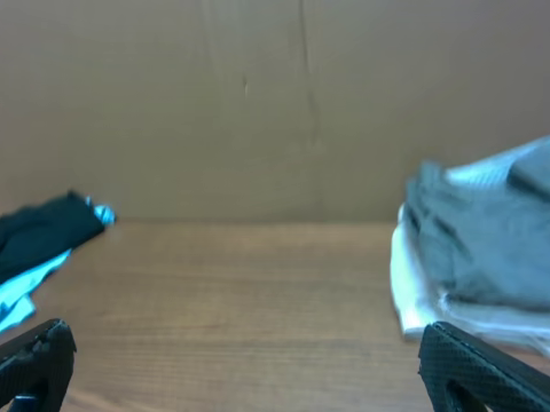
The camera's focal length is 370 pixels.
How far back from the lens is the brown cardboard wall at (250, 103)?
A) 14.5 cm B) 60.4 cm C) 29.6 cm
B
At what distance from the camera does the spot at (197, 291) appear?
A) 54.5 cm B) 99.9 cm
A
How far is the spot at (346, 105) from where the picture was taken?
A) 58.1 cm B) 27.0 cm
A
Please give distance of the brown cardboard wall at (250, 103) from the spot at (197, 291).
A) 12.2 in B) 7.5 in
A
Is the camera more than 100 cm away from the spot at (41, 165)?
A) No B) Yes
A
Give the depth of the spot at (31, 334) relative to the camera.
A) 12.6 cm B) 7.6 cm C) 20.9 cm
B
